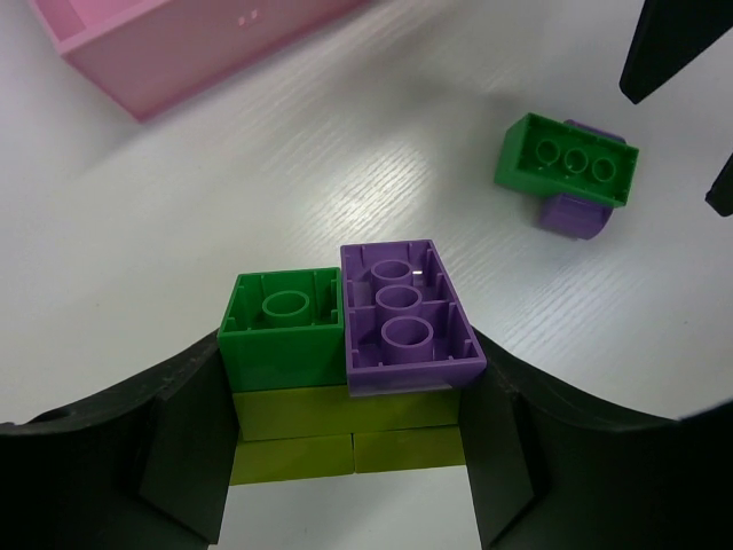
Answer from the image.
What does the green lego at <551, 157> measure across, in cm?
3.4 centimeters
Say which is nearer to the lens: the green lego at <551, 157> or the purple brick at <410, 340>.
The purple brick
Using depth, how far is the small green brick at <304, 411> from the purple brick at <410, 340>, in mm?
38 millimeters
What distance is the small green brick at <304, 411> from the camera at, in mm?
129 millimeters
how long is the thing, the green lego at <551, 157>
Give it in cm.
6.9 centimeters
